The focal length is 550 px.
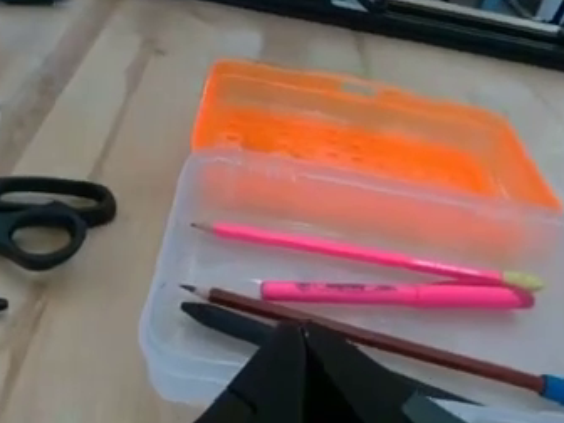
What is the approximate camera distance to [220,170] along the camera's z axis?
0.28 m

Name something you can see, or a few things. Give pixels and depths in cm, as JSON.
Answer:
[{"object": "box", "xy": [417, 370], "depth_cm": 24.0}, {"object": "black pen", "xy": [230, 323], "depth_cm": 22.8}]

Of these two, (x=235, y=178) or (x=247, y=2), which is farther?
(x=247, y=2)

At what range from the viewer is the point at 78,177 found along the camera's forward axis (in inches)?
11.79

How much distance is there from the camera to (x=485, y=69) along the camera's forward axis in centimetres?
57.2

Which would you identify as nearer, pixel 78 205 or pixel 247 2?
pixel 78 205

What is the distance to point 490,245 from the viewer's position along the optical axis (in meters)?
0.31

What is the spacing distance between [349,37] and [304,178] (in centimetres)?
32.1

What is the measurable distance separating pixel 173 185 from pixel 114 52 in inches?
6.98

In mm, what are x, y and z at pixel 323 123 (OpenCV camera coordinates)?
(28, -62, 395)

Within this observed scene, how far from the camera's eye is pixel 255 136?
36.5 cm

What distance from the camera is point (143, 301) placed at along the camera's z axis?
0.24 meters

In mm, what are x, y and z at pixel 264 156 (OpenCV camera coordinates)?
(-10, -28, 290)

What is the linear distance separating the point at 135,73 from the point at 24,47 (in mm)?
86

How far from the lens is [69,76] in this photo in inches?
15.28

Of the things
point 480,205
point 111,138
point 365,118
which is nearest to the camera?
point 480,205

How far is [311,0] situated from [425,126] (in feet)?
0.79

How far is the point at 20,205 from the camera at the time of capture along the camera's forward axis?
0.828 feet
